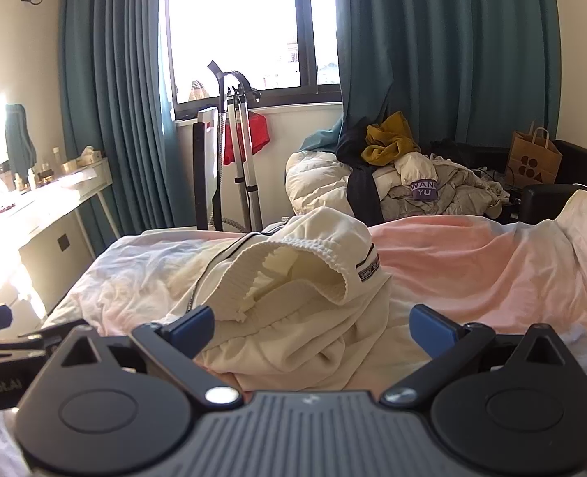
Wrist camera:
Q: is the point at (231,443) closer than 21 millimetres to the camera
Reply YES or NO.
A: NO
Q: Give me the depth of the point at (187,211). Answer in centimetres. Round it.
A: approx. 189 centimetres
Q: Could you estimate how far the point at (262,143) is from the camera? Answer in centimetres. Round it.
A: approx. 168 centimetres
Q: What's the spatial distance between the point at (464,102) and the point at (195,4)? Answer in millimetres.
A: approx. 1719 millimetres
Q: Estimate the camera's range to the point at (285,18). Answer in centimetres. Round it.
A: approx. 147 centimetres
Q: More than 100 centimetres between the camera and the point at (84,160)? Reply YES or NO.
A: YES
